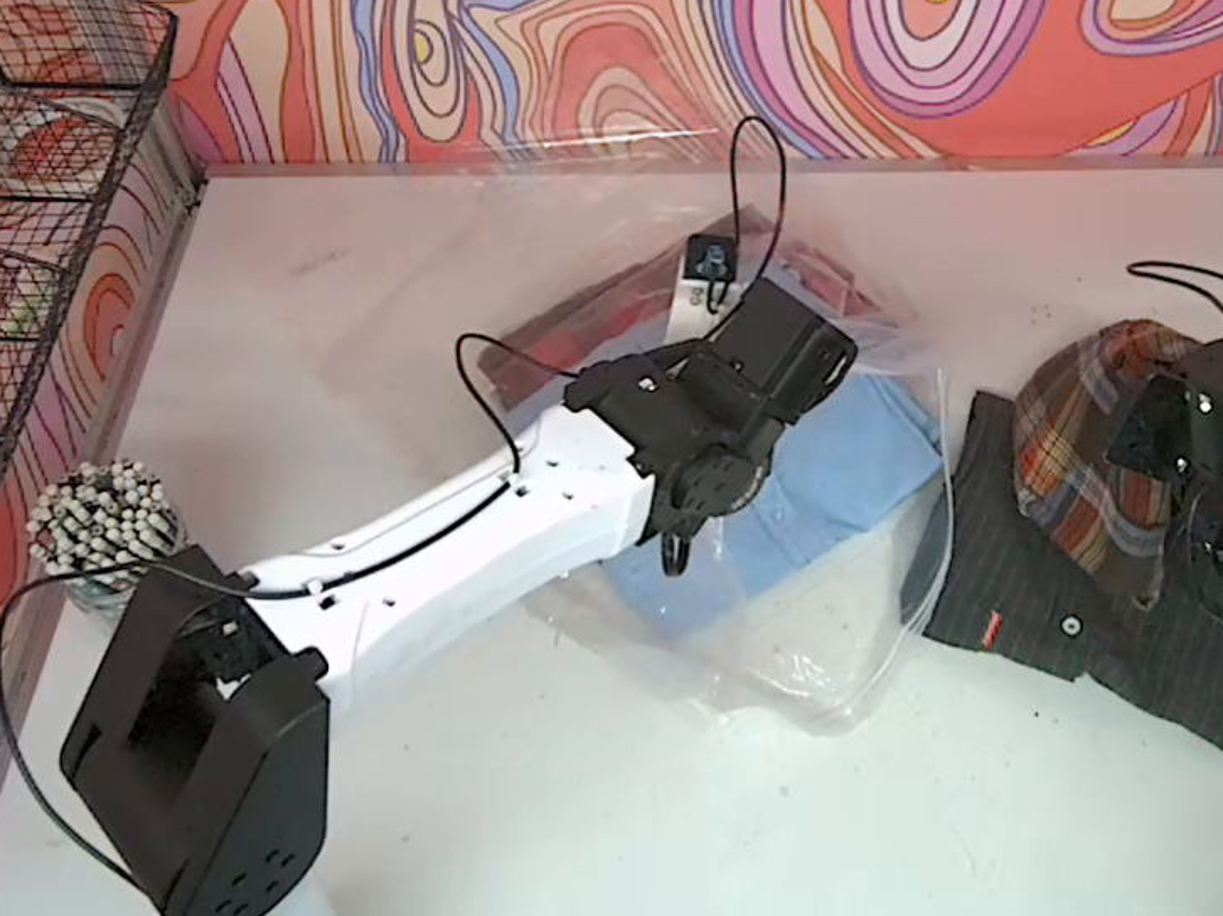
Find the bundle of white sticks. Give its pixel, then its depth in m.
(95, 517), 0.774 m
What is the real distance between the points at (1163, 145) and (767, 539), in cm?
63.1
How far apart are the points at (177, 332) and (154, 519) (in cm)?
38.9
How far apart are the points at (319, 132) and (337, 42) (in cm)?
11.4
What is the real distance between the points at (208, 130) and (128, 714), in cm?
88.3
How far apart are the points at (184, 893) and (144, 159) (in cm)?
91.9
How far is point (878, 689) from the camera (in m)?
0.888
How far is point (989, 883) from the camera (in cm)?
82.1
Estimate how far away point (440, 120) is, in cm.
122.6
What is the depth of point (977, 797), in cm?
84.9
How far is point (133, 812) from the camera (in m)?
0.458
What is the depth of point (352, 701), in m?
0.464
